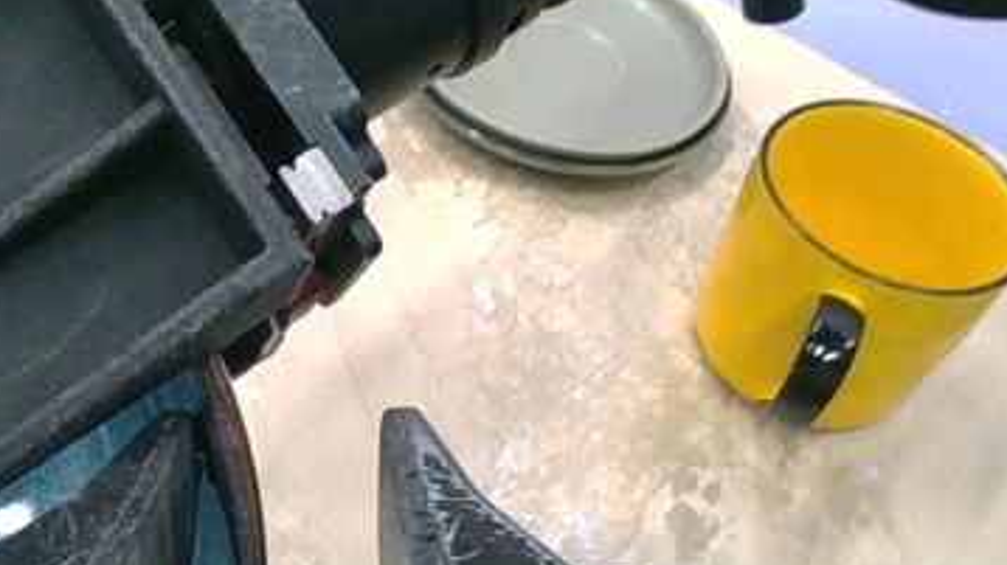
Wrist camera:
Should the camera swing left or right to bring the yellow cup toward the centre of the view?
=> right
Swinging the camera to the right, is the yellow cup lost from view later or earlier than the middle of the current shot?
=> later
